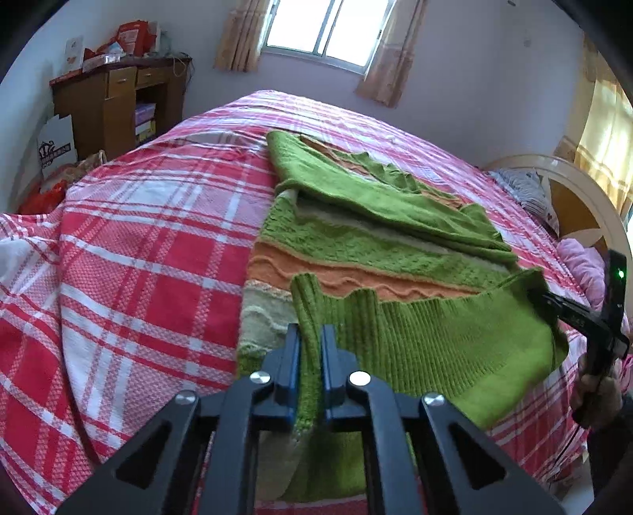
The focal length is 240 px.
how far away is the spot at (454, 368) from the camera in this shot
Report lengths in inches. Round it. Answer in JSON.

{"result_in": 5}

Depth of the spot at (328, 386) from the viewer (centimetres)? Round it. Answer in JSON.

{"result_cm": 7}

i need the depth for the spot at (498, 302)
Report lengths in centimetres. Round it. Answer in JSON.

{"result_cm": 18}

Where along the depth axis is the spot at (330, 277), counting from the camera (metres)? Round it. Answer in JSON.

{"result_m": 0.17}

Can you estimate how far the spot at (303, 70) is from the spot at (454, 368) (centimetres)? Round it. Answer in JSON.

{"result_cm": 231}

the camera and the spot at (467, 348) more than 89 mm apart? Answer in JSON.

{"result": true}

